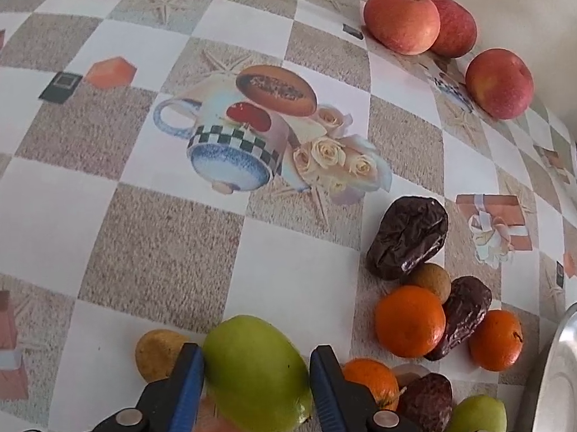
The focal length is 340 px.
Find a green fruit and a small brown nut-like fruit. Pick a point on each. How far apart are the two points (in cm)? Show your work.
Green fruit: at (257, 377), depth: about 11.6 cm
Small brown nut-like fruit: at (157, 349), depth: about 13.0 cm
Difference across the image: about 4.0 cm
Depth difference = 13.0 - 11.6 = 1.4 cm
Total distance = sqrt(difference across the image^2 + depth difference^2) = sqrt(4.0^2 + 1.4^2) = 4.2 cm
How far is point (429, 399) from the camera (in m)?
0.14
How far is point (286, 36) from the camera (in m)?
0.22
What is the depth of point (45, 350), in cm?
12.7
